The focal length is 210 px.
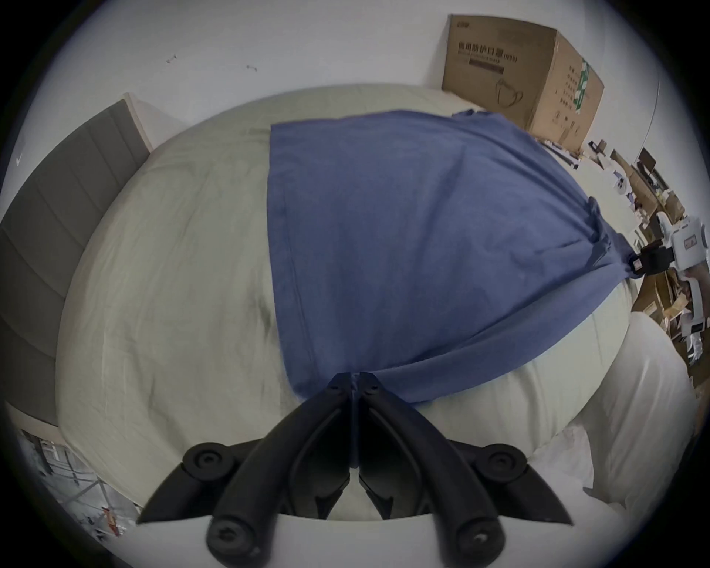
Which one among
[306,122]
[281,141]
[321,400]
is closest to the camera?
[321,400]

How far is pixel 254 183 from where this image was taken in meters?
0.221

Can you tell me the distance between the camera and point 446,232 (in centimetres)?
16.9

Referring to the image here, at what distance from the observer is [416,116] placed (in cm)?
31.4

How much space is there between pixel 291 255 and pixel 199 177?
27.1 cm

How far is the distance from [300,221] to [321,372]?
0.419 ft

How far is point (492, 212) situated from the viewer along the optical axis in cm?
18.3

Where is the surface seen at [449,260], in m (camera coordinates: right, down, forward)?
(0.075, -0.020, 0.155)

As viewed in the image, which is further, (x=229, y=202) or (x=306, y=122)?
(x=306, y=122)

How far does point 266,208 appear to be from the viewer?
7.63 inches

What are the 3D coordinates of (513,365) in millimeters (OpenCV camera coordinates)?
(111, 57, 113)

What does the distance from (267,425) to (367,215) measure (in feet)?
0.585

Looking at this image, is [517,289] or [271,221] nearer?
[517,289]

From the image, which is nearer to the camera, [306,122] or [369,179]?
[369,179]

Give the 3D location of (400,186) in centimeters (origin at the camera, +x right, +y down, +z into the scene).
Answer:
(4.7, -10.2, 20.0)

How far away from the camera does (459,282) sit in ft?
0.476

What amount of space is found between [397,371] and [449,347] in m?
0.038

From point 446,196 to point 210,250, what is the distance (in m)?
0.242

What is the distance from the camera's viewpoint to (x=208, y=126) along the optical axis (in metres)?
0.471

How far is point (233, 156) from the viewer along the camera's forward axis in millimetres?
272

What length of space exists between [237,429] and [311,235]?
0.156m

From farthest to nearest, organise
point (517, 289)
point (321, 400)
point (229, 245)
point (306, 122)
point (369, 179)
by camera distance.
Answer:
point (306, 122) > point (369, 179) > point (229, 245) > point (517, 289) > point (321, 400)

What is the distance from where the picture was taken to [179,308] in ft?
0.465
